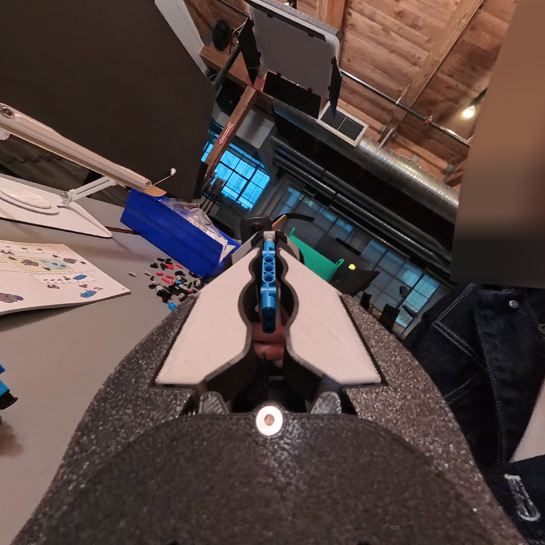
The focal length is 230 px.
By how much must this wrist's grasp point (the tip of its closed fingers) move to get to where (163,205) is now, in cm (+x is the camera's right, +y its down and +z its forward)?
(-26.5, -14.8, 40.2)

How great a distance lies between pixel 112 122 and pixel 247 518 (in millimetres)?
494

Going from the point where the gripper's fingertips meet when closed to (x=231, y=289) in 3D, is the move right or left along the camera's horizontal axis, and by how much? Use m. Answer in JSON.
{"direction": "left", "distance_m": 0.018}

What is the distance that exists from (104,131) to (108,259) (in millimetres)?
199

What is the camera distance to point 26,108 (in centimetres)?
27.2

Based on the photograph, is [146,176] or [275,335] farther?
[146,176]

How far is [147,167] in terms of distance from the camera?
43.6 centimetres

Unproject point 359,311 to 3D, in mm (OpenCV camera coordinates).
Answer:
(33, 15, 87)

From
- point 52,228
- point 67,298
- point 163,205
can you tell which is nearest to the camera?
point 67,298

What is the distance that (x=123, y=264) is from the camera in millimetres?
401

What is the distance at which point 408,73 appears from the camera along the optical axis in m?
2.78

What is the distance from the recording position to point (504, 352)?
0.23 meters

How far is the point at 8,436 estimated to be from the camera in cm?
13.8

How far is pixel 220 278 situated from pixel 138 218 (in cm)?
57.8

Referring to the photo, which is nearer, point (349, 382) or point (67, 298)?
point (349, 382)

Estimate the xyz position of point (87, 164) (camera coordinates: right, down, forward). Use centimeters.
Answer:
(-27.8, -16.3, 34.4)

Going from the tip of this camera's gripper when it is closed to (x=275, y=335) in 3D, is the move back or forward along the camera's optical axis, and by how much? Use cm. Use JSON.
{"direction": "forward", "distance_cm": 8.1}

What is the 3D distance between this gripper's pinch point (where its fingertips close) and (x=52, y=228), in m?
0.42

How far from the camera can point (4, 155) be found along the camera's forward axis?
2063 millimetres

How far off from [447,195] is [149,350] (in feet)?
13.64

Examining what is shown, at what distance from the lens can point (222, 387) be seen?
0.220 ft

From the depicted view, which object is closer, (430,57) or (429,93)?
(430,57)

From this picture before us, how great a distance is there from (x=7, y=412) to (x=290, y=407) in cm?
23.2

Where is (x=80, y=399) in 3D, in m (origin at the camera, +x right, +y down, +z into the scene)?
(-0.149, 0.098, 0.178)

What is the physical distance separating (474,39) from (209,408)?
3569 mm

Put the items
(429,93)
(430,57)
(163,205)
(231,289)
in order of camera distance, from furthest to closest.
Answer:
(429,93) → (430,57) → (163,205) → (231,289)

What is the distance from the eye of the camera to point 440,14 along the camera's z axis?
212.2 cm
